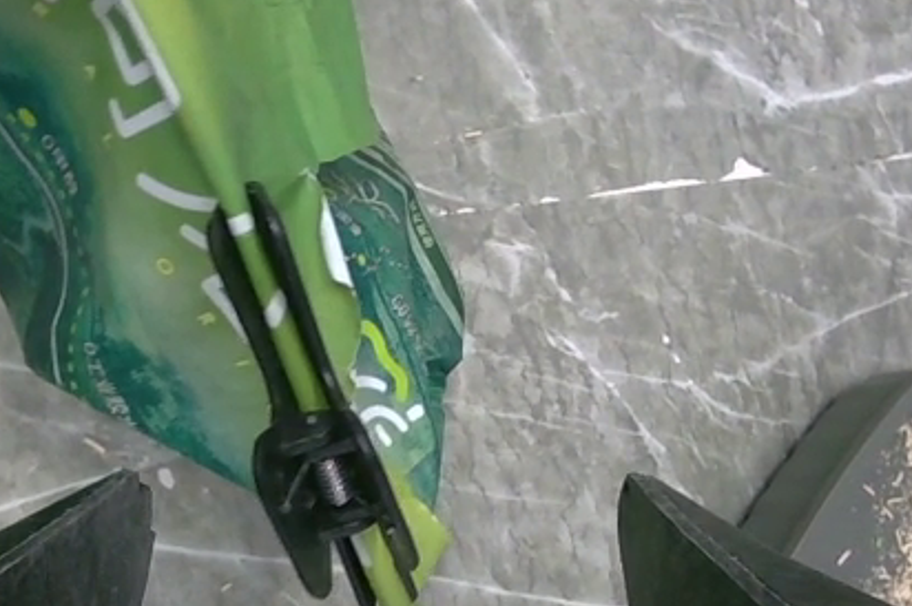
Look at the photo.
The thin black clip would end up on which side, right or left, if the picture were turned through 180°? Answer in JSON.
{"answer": "right"}
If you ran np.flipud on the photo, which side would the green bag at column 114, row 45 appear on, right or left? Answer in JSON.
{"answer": "left"}
